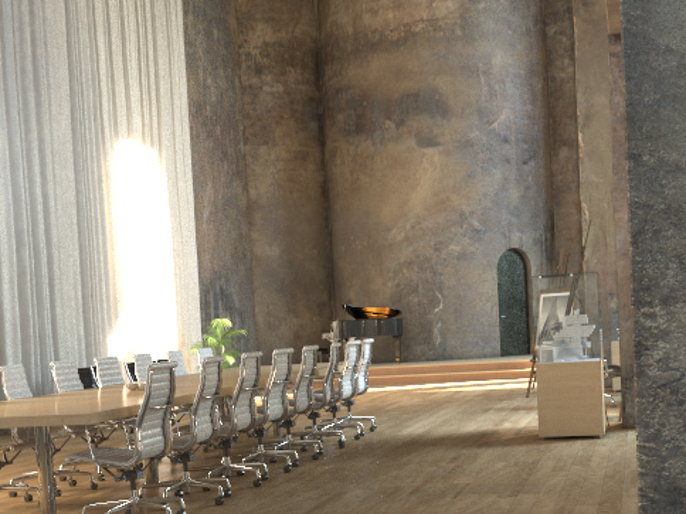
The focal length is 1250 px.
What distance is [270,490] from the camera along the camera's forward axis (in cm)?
904

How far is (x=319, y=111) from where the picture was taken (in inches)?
1141

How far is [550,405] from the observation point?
11.7 m

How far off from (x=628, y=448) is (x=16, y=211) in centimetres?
949

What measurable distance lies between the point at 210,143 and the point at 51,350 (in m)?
8.94

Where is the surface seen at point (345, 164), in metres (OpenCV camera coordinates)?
(0.03, -1.97, 27.76)

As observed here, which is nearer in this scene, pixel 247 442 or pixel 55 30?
pixel 247 442

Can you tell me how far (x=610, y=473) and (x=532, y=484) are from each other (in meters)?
0.74

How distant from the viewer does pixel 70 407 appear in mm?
7921

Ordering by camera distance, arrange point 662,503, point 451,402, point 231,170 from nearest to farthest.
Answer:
1. point 662,503
2. point 451,402
3. point 231,170

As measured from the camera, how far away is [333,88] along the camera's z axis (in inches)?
1107

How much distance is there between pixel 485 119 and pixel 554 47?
2.68 meters

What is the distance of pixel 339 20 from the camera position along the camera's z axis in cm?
2786

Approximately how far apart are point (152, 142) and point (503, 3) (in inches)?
354

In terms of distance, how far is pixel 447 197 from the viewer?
87.0 ft

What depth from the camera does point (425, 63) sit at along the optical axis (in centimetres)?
2672

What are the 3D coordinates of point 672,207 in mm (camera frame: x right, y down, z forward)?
(1271, -182, 4953)

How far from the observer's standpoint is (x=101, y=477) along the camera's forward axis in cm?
1021

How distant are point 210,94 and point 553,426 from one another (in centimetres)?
1561

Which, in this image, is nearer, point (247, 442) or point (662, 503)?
point (662, 503)

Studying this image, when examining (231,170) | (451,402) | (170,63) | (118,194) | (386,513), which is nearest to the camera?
(386,513)

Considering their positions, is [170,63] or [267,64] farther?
[267,64]

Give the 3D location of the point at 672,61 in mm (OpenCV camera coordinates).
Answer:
(1258, -736, 4982)
